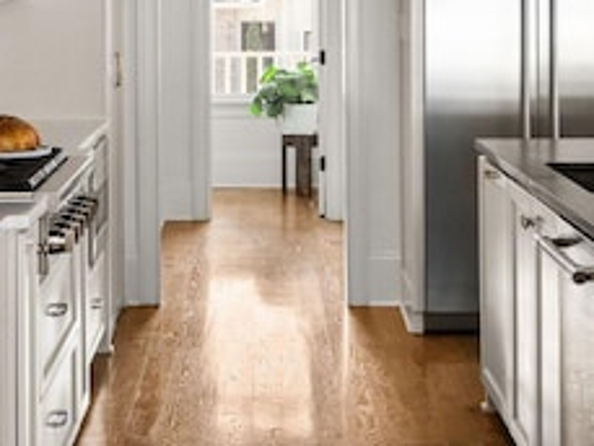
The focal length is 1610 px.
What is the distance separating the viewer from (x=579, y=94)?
6.03 m

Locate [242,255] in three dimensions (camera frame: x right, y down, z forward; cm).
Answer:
(-27, 16, 815)

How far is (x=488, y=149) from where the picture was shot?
15.4ft

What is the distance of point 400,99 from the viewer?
649 centimetres

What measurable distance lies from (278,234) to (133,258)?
2.30 metres

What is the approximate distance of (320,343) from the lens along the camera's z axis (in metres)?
6.04

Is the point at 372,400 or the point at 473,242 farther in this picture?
the point at 473,242

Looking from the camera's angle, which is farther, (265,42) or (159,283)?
(265,42)

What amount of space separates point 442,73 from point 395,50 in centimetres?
59

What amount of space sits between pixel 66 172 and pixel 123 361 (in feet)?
5.16

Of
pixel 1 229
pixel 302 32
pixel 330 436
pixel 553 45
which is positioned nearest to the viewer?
pixel 1 229

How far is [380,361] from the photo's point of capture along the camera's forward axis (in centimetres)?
570

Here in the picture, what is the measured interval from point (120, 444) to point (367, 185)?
7.42 ft

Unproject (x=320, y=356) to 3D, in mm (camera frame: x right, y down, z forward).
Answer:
(83, 476, 5801)

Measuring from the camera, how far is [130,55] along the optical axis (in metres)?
6.52

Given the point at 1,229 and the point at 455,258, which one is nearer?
the point at 1,229

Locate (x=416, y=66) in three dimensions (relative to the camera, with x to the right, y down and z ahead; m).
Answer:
(0.45, -0.59, 6.03)

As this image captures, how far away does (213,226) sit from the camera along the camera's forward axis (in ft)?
30.1

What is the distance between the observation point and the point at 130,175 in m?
6.49

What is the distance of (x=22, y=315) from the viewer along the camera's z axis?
138 inches

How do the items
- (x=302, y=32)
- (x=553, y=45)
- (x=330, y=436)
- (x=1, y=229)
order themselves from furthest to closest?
(x=302, y=32) → (x=553, y=45) → (x=330, y=436) → (x=1, y=229)

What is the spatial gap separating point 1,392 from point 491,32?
312cm

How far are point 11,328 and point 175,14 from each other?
5.63 metres
